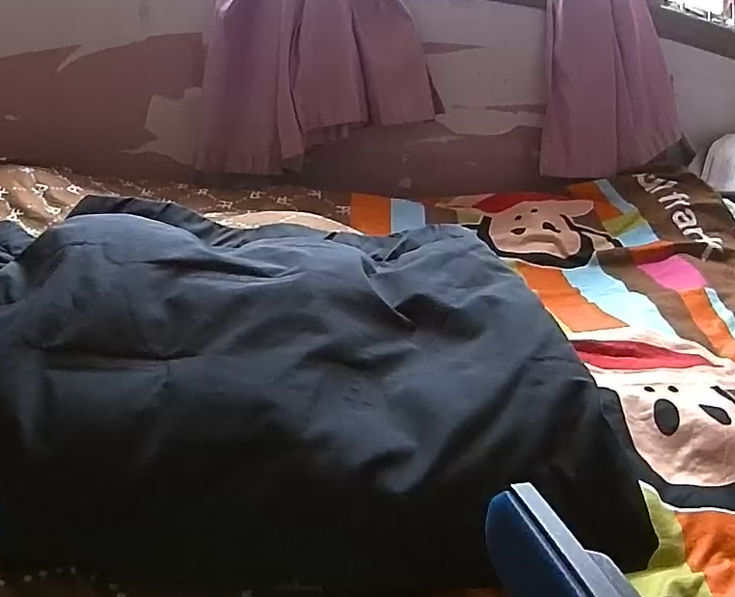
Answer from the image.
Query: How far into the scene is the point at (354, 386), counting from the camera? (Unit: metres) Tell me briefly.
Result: Approximately 0.262 meters.
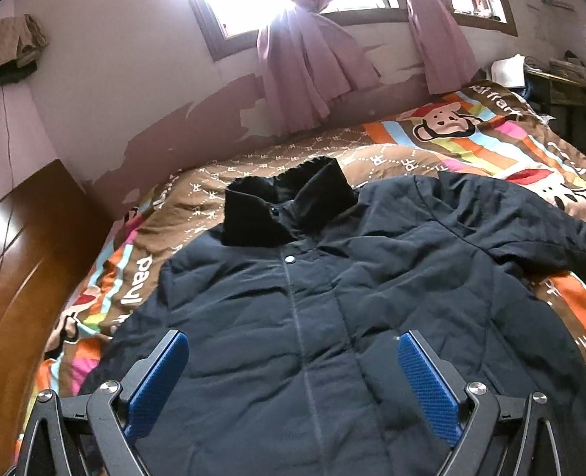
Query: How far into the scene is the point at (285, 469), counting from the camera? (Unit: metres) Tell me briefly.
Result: Approximately 0.155 meters.
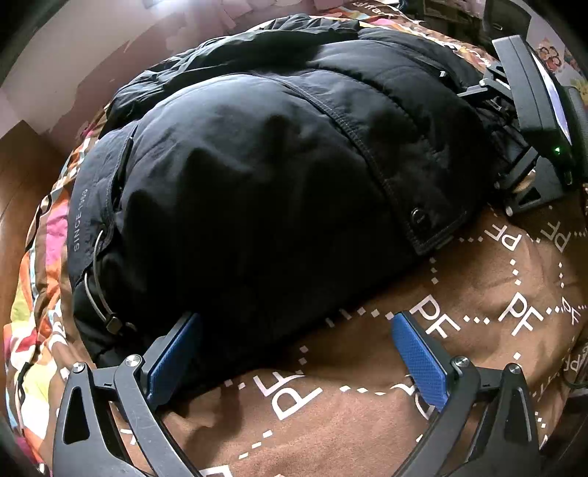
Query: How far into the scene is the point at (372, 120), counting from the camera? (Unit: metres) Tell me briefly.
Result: Approximately 0.122 meters.
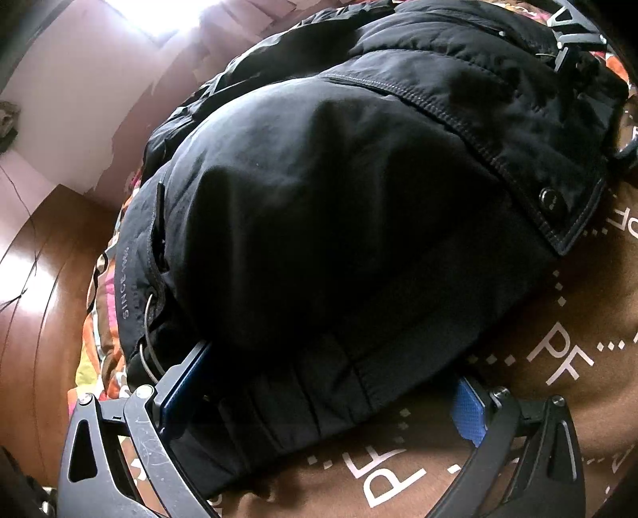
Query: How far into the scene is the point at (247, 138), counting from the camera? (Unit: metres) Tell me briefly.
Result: Approximately 0.087 meters.
